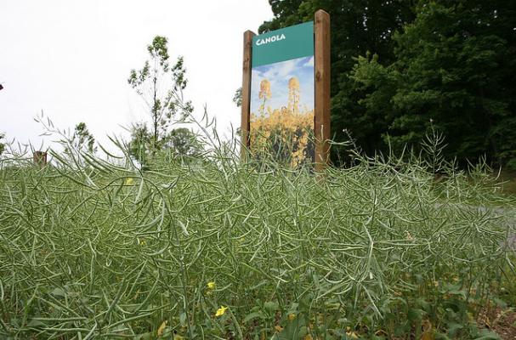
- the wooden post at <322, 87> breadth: 0.10 metres.
